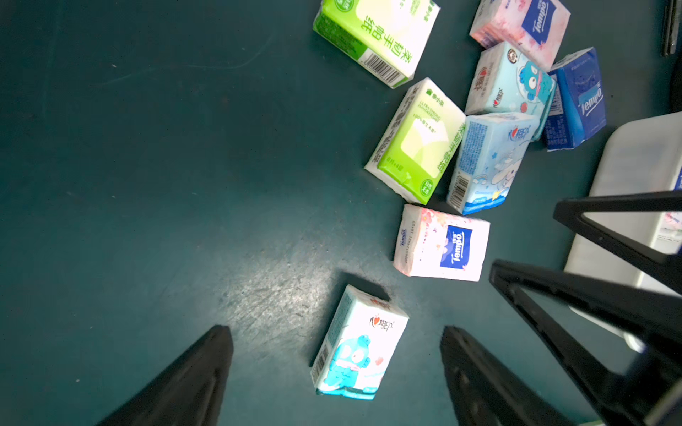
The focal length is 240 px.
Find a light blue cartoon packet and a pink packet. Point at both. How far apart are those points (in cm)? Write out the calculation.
Light blue cartoon packet: pixel (368, 323), depth ≈ 17.8 cm
Pink packet: pixel (529, 22), depth ≈ 18.6 cm
Difference across the image ≈ 25.1 cm
Depth difference = 18.6 - 17.8 = 0.8 cm
Straight-line distance = √(difference across the image² + depth difference²) = √(25.1² + 0.8²) = 25.1 cm
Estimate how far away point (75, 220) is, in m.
0.139
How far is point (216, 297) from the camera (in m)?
0.168
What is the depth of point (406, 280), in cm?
21.6
